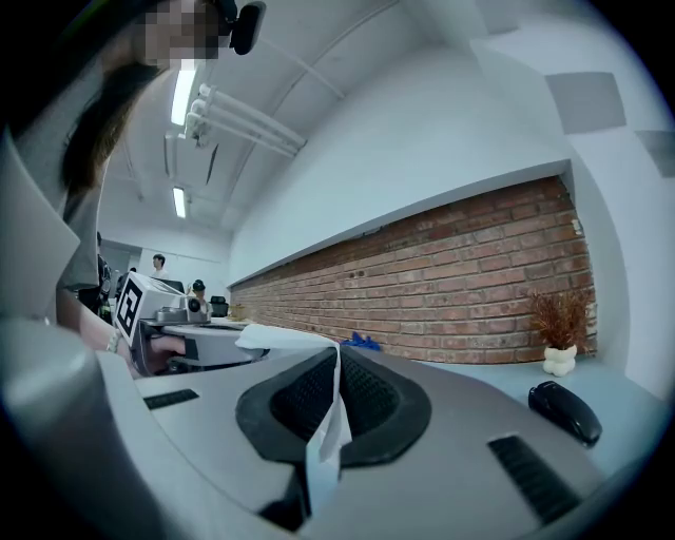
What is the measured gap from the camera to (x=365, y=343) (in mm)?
756

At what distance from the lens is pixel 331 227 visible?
973mm

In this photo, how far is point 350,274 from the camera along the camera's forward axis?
97.9 cm

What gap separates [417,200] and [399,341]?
638 mm

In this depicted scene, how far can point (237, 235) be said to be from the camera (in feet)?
11.463

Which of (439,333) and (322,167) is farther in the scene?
(322,167)

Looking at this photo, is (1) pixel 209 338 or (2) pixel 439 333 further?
(2) pixel 439 333

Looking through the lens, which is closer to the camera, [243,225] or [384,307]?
[384,307]

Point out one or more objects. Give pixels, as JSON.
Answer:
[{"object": "tissue", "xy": [329, 421]}]

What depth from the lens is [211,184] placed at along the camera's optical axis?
2.463 m

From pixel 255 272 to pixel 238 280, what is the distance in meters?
1.043

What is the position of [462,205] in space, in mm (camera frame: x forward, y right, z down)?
(575, 542, -284)

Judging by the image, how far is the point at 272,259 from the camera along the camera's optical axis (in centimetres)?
157.1

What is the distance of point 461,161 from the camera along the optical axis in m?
0.472

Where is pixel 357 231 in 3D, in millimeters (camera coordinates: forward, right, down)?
(890, 98, -216)

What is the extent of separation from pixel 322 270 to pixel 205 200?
3.757m

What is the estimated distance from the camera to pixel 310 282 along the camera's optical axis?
126.6 cm

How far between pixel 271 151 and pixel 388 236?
2.336 m
